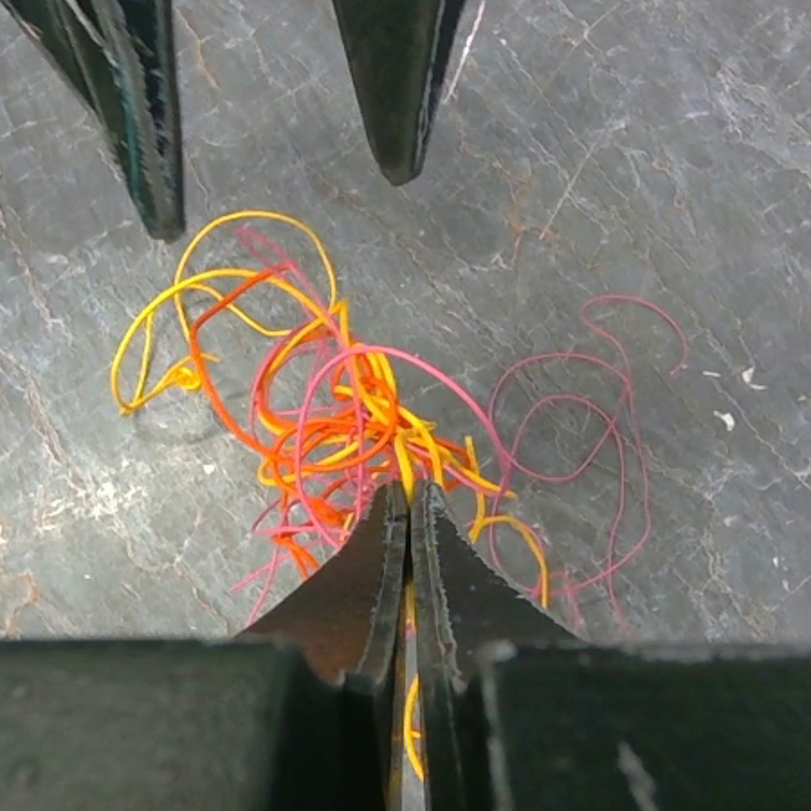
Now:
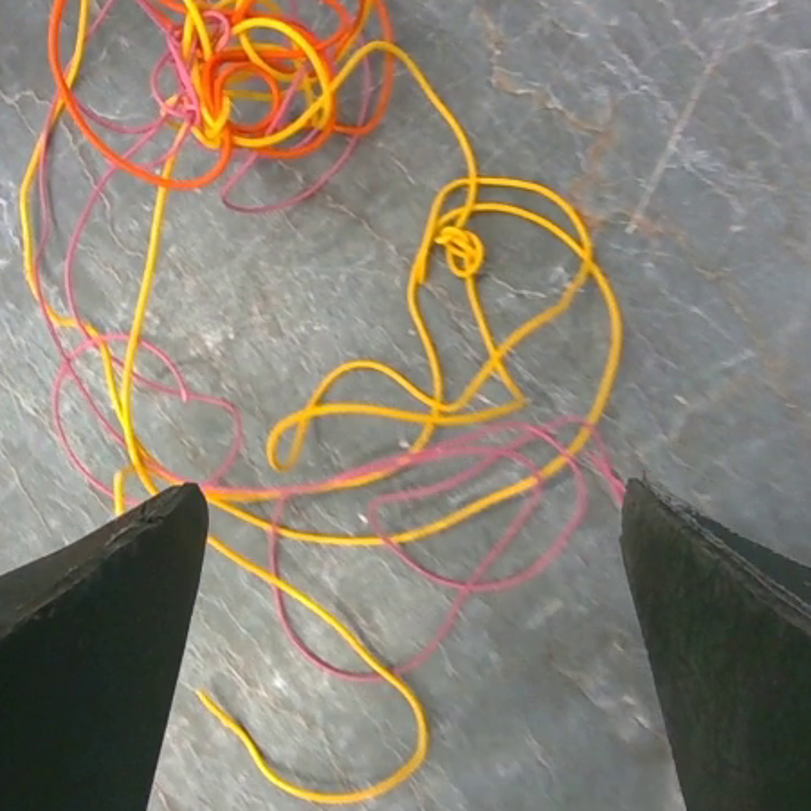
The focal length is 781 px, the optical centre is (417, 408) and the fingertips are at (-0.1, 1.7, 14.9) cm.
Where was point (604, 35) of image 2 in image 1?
[527, 131]
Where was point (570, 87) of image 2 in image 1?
[506, 156]
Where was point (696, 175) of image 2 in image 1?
[580, 210]
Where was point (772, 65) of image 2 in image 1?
[623, 157]
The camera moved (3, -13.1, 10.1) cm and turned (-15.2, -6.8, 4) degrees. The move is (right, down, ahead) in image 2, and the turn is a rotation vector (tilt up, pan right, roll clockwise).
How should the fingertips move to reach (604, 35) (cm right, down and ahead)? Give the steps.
Match in image 1: (527, 131)
Lens distortion: small
Without the rotation = (527, 131) rotated by (15.2, 6.8, -4) degrees = (617, -157)
Shift in y = -157 - 35 = -192 px
Pixels from centre = -157 - 408 = -565 px
Depth = (focal length * move down - pixels from centre * move ahead) / shift = (781 * (-13.1) - (-565) * 10.1) / (-192) = (-10231.1 - (-5706.5)) / (-192) = -4524.6 / (-192) = 23.6 cm
Right of the camera = (x - centre x) * depth / focal length = (604 - 417) * 23.6 / 781 = 5.7 cm
Down from the camera = (y - centre y) * depth / focal length = (35 - 408) * 23.6 / 781 = -11.3 cm
From the fingertips = (right, down, depth) - fingertips = (5.7, -11.3, 23.6) - (-0.1, 1.7, 14.9) = (5.8, -13.0, 8.7) cm
Would closing now pinch that exact spot? no
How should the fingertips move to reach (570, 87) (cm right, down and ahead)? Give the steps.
Match in image 1: (506, 156)
Lens distortion: small
Without the rotation = (506, 156) rotated by (15.2, 6.8, -4) degrees = (592, -120)
Shift in y = -120 - 87 = -207 px
Pixels from centre = -120 - 408 = -528 px
Depth = (focal length * move down - pixels from centre * move ahead) / shift = (781 * (-13.1) - (-528) * 10.1) / (-207) = (-10231.1 - (-5332.8)) / (-207) = -4898.3 / (-207) = 23.7 cm
Right of the camera = (x - centre x) * depth / focal length = (570 - 417) * 23.7 / 781 = 4.6 cm
Down from the camera = (y - centre y) * depth / focal length = (87 - 408) * 23.7 / 781 = -9.7 cm
From the fingertips = (right, down, depth) - fingertips = (4.6, -9.7, 23.7) - (-0.1, 1.7, 14.9) = (4.7, -11.4, 8.8) cm
Would closing now pinch that exact spot? no
